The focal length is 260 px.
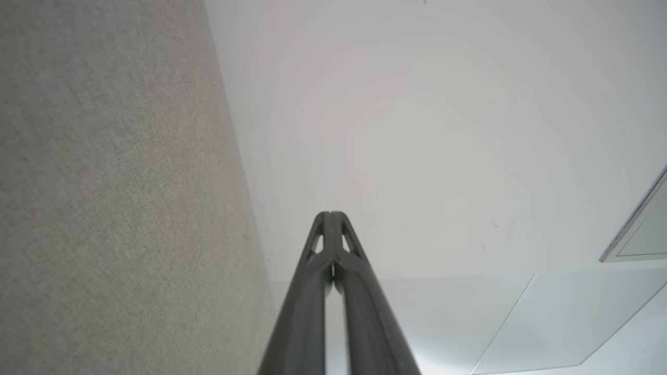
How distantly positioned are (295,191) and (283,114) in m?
0.206

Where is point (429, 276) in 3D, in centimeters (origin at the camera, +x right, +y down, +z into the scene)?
(30.1, 31.0, 78.6)

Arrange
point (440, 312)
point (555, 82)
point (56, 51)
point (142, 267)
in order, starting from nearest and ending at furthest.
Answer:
point (56, 51) → point (142, 267) → point (555, 82) → point (440, 312)

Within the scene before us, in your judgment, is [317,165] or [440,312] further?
[440,312]

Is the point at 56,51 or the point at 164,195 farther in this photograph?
the point at 164,195

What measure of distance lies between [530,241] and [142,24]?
2.938 ft

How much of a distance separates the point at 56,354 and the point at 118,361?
0.149 ft

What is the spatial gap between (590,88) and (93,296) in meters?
0.745

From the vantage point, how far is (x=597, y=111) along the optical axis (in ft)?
1.585

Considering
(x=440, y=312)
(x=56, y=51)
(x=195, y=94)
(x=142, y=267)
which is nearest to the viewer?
(x=56, y=51)

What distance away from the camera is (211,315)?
10.67 inches

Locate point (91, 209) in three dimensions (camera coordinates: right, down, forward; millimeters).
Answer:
(-143, 19, 148)

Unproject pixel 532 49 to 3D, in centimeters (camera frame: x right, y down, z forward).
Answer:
(35.4, -22.6, 44.1)

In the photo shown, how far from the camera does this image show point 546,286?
2.585ft

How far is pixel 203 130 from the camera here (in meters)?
0.274

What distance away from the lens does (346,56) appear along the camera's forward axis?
49.0 cm

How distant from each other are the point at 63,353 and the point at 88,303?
2.7 cm

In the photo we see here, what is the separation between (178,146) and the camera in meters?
0.230

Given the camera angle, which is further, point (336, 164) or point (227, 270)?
point (336, 164)

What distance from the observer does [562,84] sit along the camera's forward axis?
1.525 feet

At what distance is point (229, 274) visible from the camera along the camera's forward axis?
319mm

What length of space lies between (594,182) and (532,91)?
0.299 metres

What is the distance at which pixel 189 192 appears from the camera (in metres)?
0.242
